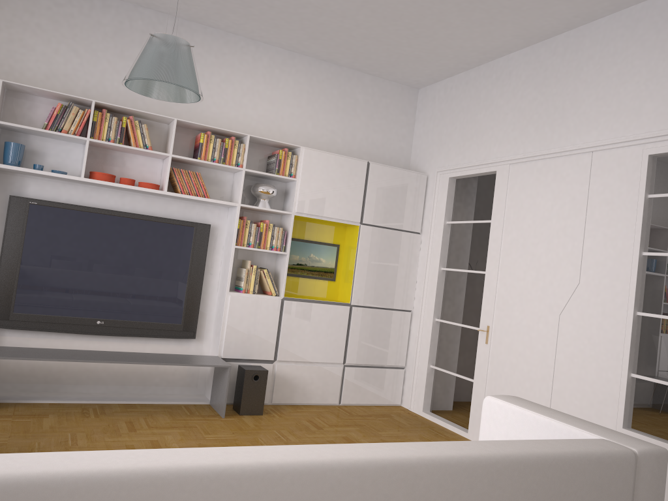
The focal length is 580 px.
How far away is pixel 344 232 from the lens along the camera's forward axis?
6.11 metres

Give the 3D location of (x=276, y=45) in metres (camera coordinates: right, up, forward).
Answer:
(-0.57, 1.94, 5.81)

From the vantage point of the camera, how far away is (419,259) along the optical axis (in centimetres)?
616

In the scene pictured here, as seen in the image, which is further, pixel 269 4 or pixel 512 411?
pixel 269 4

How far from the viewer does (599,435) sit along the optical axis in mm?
2153

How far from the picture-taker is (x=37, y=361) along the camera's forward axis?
15.9ft

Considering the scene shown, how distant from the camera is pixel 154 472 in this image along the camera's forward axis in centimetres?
129

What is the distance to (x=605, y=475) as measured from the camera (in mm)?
1922

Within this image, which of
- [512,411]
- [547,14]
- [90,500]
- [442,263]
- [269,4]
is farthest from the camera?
[442,263]

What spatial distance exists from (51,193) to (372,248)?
300 cm

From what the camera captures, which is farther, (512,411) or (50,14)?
(50,14)

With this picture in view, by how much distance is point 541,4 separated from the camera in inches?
171

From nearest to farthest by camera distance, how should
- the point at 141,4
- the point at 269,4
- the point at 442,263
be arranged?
the point at 269,4 → the point at 141,4 → the point at 442,263

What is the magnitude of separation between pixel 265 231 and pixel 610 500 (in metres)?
4.02

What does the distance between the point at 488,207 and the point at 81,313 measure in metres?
4.55

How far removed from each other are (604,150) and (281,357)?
3292mm

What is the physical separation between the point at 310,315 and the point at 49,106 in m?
2.95

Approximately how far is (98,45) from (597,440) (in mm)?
4936

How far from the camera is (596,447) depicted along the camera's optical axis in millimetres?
1954

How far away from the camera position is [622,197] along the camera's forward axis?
4057 mm

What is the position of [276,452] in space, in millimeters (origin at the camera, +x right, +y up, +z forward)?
(-147, -550, 1486)

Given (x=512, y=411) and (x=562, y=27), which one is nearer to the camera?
(x=512, y=411)

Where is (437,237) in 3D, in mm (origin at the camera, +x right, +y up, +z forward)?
(1057, 6, 5914)
